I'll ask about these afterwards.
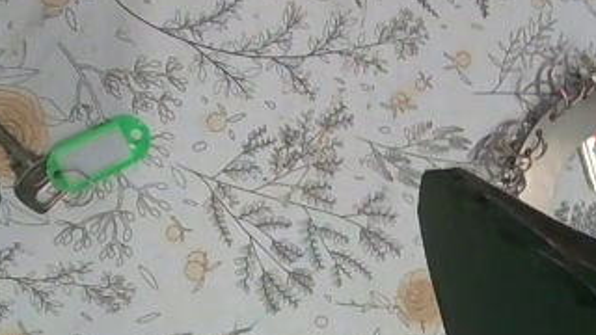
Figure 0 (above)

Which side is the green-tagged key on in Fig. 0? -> Left.
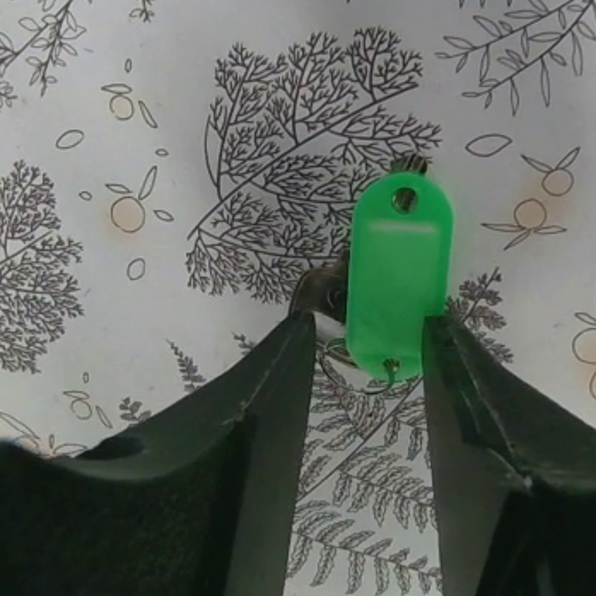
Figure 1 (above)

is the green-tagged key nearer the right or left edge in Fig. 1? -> Right.
